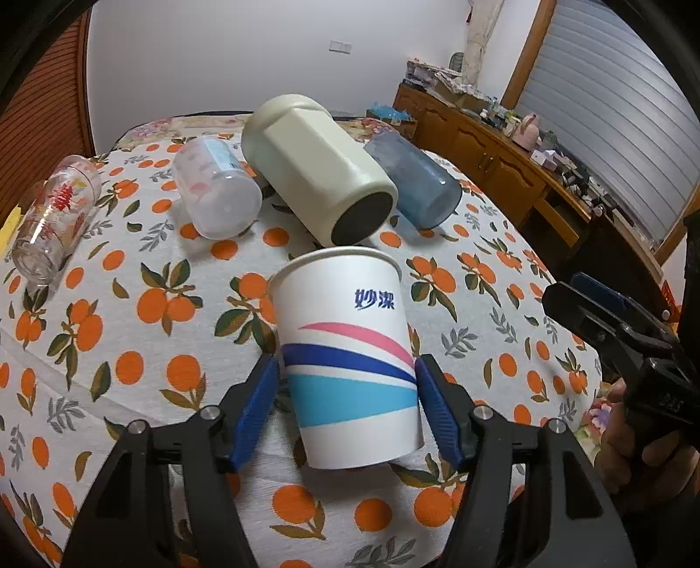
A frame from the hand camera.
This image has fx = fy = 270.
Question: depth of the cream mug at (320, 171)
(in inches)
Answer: 6.4 inches.

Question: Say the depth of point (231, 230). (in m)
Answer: 0.185 meters.

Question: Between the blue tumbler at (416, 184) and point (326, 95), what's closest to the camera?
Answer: The blue tumbler at (416, 184).

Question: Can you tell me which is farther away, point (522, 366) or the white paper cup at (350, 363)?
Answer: Point (522, 366).

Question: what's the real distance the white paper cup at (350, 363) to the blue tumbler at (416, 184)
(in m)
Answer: 0.190 meters.

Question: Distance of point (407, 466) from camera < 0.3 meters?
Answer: Yes.

